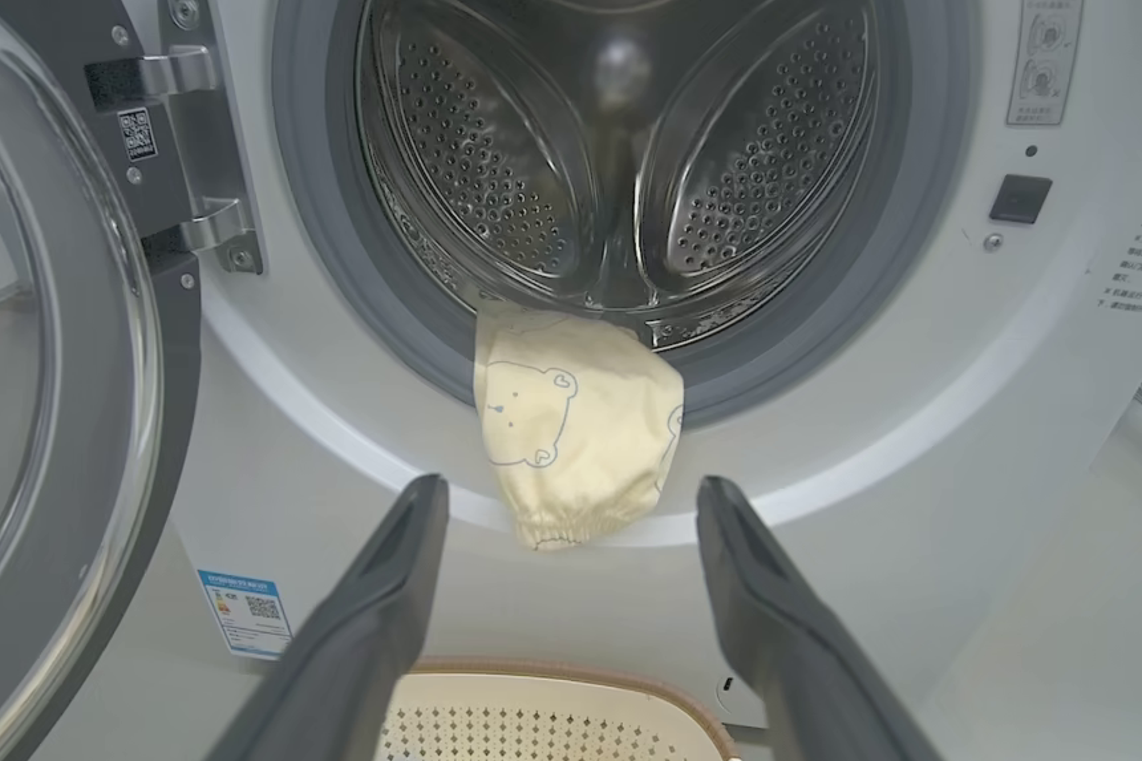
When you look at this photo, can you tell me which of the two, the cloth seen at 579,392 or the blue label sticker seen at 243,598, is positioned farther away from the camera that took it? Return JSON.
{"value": "blue label sticker"}
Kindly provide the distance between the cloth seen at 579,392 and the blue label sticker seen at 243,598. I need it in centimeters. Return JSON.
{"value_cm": 33.4}
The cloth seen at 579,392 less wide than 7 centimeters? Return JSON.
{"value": false}
